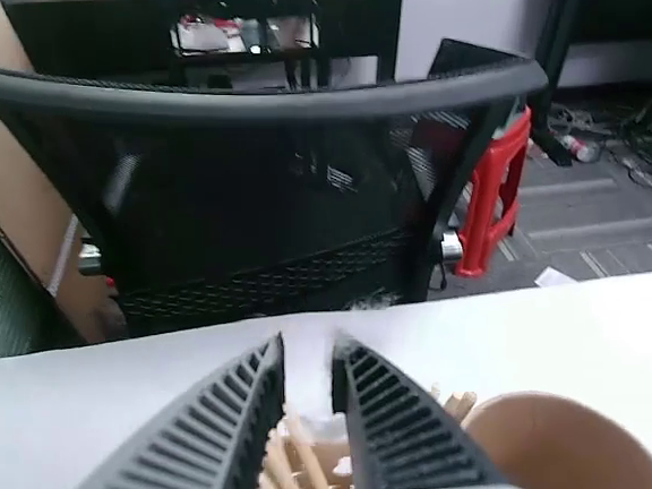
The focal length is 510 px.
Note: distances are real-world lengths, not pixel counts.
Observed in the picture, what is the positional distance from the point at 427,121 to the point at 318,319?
20.6 cm

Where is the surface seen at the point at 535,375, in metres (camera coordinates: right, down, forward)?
(0.166, 0.104, 0.411)

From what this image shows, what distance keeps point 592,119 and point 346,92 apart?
2.163m

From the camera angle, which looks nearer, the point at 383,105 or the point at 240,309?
the point at 383,105

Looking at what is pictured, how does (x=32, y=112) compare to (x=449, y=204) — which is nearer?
(x=32, y=112)

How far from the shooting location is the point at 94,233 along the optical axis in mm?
571

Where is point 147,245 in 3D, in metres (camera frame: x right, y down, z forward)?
(-0.200, 0.001, 0.570)

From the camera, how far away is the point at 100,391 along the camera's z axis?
39.2 centimetres

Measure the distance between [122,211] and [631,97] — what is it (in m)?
2.477

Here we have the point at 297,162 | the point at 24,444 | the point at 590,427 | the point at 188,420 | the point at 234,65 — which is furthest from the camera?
the point at 234,65

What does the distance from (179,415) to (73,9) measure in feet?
5.180

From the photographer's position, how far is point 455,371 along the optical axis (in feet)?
1.350

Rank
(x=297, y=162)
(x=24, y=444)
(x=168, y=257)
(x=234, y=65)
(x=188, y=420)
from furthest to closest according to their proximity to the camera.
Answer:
1. (x=234, y=65)
2. (x=168, y=257)
3. (x=297, y=162)
4. (x=24, y=444)
5. (x=188, y=420)

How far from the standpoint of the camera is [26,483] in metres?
0.340

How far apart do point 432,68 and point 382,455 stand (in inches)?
59.31

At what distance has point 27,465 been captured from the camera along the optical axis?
34.9 centimetres

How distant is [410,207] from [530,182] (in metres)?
1.420

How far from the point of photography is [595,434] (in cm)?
19.6

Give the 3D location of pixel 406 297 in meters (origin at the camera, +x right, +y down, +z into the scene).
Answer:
(0.115, 0.075, 0.732)

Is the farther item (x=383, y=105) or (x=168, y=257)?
(x=168, y=257)

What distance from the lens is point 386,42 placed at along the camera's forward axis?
1739 mm

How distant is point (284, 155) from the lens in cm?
45.7

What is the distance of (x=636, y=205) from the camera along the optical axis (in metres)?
1.770
